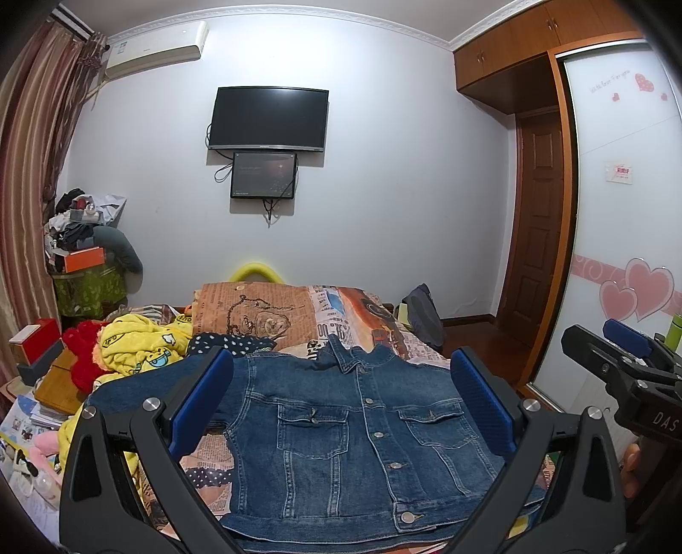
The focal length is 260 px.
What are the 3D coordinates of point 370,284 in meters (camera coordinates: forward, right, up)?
(1.892, 0.206, -0.073)

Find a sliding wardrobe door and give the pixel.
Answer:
(618,213)

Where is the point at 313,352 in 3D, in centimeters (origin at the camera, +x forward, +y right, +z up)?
(68.2, -7.5, -20.9)

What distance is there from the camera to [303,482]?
0.254 meters

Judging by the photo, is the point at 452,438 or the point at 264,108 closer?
the point at 452,438

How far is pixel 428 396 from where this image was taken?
1.646 ft

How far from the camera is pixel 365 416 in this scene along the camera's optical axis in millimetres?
431

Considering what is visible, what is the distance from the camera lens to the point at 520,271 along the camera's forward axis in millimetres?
1913

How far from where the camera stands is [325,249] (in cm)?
174.6

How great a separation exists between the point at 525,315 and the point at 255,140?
2.434 m

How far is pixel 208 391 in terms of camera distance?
0.085 m

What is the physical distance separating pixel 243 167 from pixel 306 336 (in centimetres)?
115.6

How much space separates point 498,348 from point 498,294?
61.0 cm

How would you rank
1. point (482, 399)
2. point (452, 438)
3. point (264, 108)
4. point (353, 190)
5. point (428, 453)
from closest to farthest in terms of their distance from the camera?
point (482, 399) < point (428, 453) < point (452, 438) < point (264, 108) < point (353, 190)

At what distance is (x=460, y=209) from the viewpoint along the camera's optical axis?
1913 mm

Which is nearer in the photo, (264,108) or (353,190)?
(264,108)

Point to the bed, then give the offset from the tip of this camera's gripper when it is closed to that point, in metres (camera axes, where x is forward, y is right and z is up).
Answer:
[273, 307], offset (0.786, -0.245, -0.082)

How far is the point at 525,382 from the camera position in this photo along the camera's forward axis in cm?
113.6

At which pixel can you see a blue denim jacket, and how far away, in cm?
(341,431), 39.5 cm

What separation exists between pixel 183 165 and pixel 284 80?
2.853 ft
